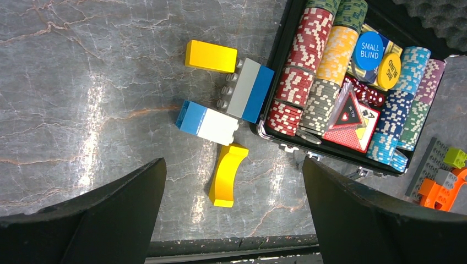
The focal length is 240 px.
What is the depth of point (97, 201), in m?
0.080
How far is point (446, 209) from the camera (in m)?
0.485
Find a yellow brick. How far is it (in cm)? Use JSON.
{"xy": [211, 57], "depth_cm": 24.8}
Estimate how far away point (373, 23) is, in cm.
31.8
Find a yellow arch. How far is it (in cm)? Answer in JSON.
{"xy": [234, 152], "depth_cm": 28.1}
